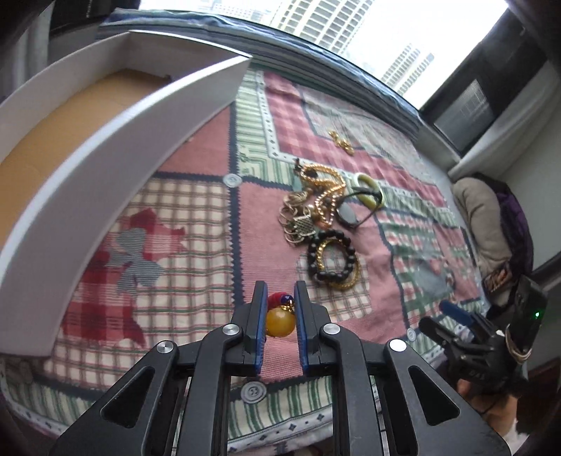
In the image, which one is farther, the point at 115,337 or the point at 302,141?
the point at 302,141

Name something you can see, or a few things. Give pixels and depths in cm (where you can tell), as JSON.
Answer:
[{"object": "big amber bead", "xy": [279, 322], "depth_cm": 10.4}, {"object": "black bead bracelet", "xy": [331, 254]}, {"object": "square filigree pendant", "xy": [302, 222], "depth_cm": 26.0}, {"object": "white box", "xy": [116, 165], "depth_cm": 13.8}]

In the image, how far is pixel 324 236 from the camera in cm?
26.9

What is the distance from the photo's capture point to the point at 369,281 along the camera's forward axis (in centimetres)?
27.4

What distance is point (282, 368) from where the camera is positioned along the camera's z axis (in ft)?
0.559

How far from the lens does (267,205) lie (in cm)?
26.7

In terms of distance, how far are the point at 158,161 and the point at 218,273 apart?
5.95 inches

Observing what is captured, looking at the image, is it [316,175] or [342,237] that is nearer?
[342,237]

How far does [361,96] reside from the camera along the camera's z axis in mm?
578

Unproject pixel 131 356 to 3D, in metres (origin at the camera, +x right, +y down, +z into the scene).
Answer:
(-0.122, 0.103, 0.127)

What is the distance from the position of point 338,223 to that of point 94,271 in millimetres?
306

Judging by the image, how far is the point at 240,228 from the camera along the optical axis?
234 millimetres

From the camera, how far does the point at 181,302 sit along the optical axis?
17.2cm

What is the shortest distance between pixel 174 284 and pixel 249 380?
0.108 meters

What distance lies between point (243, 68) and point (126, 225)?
0.301 meters

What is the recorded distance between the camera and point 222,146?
0.285 m

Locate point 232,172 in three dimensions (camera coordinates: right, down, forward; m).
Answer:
(-0.059, -0.079, 0.270)

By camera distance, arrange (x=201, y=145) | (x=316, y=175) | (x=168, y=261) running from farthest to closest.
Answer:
(x=316, y=175) > (x=201, y=145) > (x=168, y=261)
